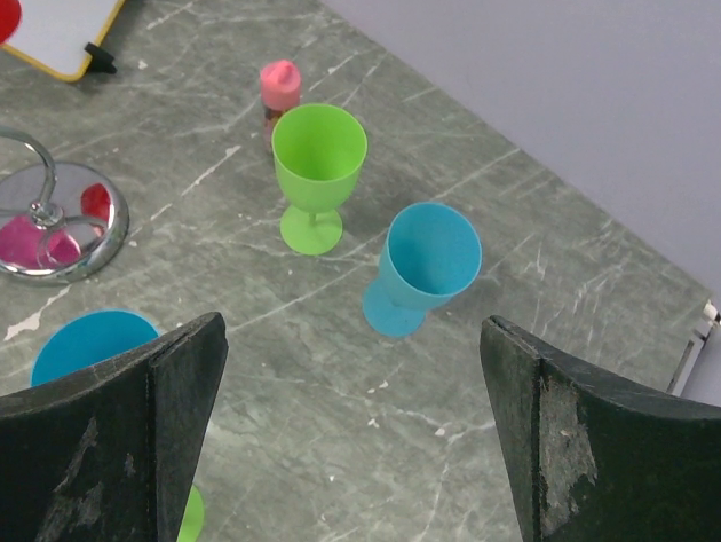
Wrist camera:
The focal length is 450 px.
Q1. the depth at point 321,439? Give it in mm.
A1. 461 mm

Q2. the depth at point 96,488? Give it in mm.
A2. 77 mm

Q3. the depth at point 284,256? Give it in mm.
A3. 526 mm

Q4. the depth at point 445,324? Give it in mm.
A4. 523 mm

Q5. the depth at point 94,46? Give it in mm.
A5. 553 mm

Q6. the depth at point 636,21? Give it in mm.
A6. 428 mm

